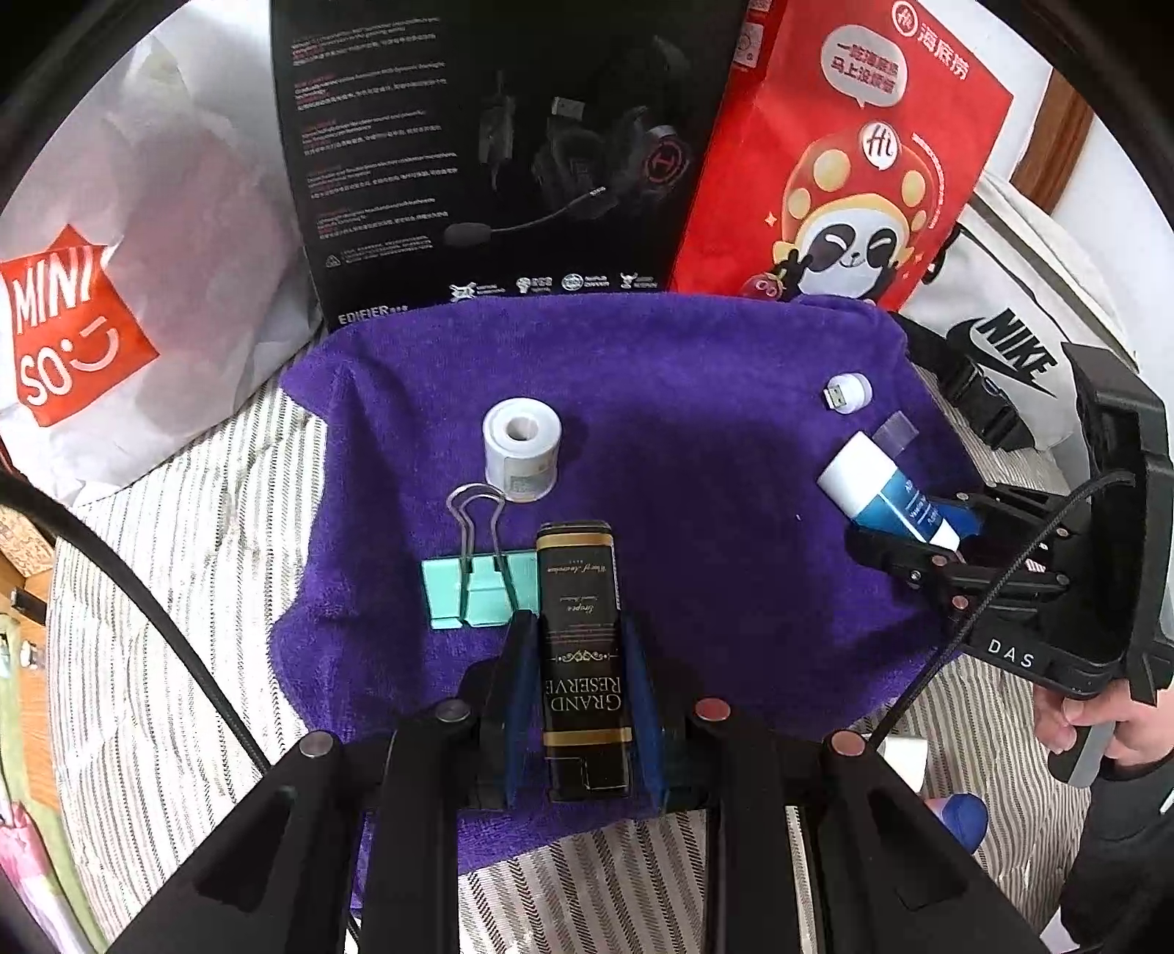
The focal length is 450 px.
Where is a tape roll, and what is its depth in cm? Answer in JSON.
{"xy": [523, 428], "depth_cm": 16.9}
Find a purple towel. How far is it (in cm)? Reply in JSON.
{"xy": [698, 425], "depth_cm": 21.4}
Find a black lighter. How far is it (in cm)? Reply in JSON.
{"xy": [585, 710], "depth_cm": 10.9}
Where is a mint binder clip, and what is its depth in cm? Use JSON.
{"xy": [470, 588], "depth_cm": 14.8}
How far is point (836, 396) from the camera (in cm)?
22.5
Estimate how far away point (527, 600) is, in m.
0.153
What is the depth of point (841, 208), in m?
0.194
